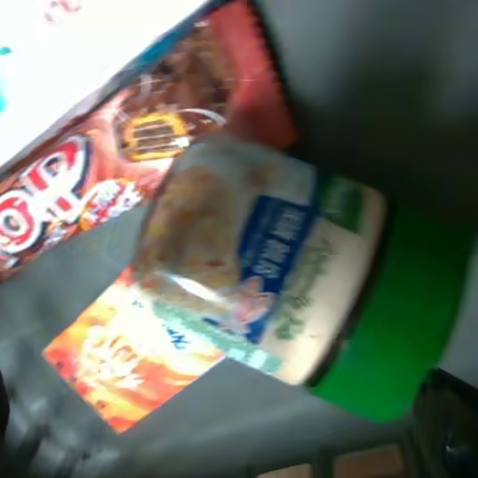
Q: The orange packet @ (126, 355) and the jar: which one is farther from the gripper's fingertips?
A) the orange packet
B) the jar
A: A
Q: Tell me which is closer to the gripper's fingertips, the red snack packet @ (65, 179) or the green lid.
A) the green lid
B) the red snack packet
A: A
